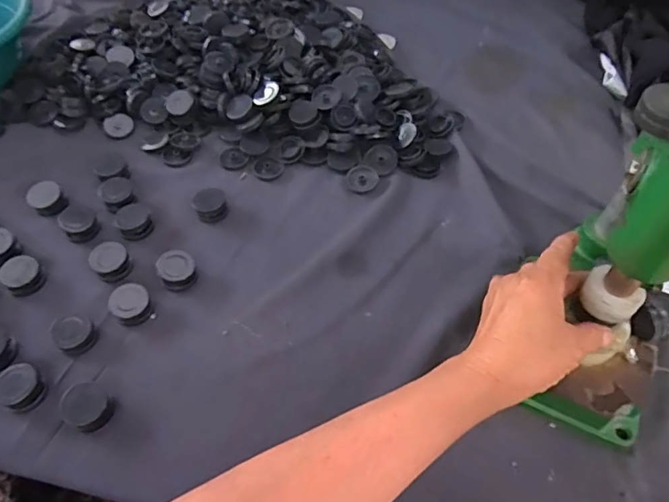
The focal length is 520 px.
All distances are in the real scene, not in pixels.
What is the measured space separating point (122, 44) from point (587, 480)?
0.695 metres

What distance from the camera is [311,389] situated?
1.375 ft

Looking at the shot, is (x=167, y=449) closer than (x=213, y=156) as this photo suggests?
Yes

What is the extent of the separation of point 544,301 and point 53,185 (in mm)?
484

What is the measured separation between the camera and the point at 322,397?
41.6 cm

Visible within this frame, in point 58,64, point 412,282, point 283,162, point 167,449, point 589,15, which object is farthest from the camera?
point 589,15

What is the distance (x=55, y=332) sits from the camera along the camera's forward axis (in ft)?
1.420

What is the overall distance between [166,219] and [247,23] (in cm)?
31.4

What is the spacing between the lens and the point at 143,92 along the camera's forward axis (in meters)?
0.629

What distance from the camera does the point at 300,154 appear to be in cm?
58.7

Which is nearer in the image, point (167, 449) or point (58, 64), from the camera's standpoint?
point (167, 449)

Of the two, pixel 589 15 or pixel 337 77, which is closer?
pixel 337 77

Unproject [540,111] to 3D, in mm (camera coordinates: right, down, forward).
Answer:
(253, -171, 648)

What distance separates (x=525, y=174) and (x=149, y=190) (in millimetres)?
406

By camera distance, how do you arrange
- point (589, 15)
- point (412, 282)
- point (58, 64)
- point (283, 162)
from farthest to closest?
point (589, 15) > point (58, 64) > point (283, 162) > point (412, 282)

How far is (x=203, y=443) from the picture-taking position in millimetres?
397

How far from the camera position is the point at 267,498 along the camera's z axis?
28.2cm

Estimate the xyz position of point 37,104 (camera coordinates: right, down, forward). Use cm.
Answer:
(-36.3, -17.9, 63.3)

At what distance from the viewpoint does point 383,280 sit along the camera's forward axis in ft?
1.595

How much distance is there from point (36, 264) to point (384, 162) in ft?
1.182

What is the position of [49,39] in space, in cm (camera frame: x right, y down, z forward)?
(-40.1, -29.8, 72.9)

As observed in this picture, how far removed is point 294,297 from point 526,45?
526 millimetres

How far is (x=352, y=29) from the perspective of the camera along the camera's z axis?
722mm
